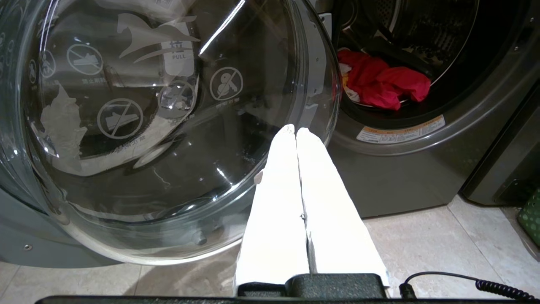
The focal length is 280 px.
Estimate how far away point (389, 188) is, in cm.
80.2
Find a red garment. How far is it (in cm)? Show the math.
Pixel: (381, 82)
Endpoints: (349, 74), (425, 97)
Apparent size = sqrt((425 - 349)^2 + (97 - 74)^2) = 79 px
Physical size ≈ 21.4 cm
Distance from the camera = focal length * physical size / apparent size = 280 * 21.4 / 79 = 75.8 cm
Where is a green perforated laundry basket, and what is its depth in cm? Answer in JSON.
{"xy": [529, 213], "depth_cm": 84.0}
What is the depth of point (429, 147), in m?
0.724
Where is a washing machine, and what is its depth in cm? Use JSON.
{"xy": [407, 151], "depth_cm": 72.1}
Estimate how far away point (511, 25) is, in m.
0.593
